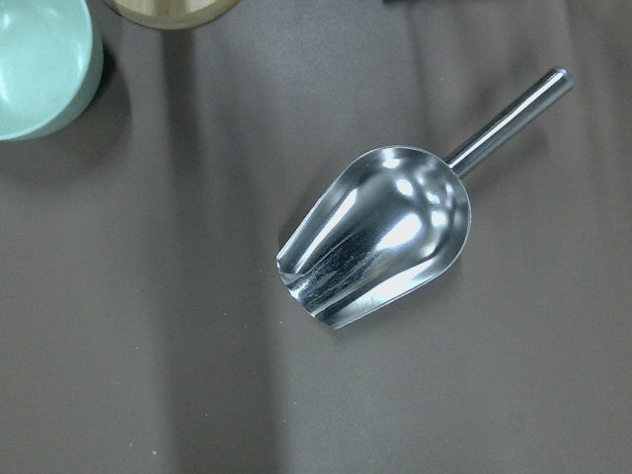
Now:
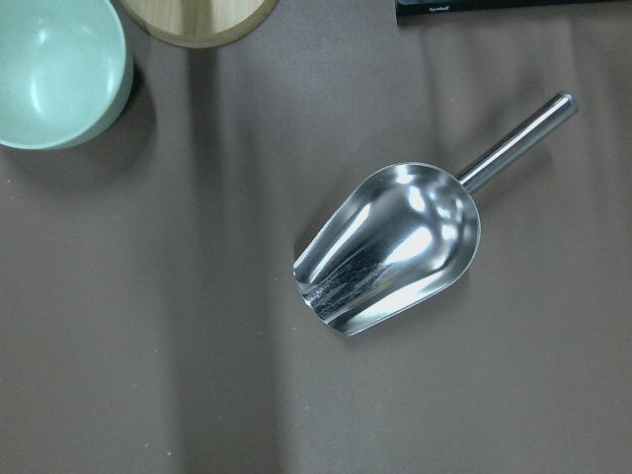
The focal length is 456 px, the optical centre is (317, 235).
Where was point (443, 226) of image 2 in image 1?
[433, 212]
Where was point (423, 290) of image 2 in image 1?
[413, 279]
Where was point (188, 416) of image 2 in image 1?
[172, 414]
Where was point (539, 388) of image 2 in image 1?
[536, 378]
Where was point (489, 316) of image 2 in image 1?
[482, 305]
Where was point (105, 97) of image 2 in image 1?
[74, 83]
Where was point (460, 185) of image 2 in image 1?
[449, 168]
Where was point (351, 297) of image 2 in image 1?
[338, 288]
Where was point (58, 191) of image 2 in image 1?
[30, 183]
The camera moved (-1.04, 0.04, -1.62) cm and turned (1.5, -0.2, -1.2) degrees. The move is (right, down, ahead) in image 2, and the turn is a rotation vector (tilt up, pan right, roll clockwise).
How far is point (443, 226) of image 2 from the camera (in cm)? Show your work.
In image 1: (433, 212)
Lens distortion: small
Corrected for the turn = (433, 212) rotated by (-1.5, 0.2, 1.2) degrees = (435, 226)
Parallax in x = 435 - 443 = -8 px, too small to triangulate
Depth by eye ~ 33.5 cm
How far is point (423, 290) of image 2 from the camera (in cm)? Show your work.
In image 1: (413, 279)
Lens distortion: small
Corrected for the turn = (413, 279) rotated by (-1.5, 0.2, 1.2) degrees = (414, 293)
Parallax in x = 414 - 423 = -9 px, too small to triangulate
Depth by eye ~ 33.1 cm
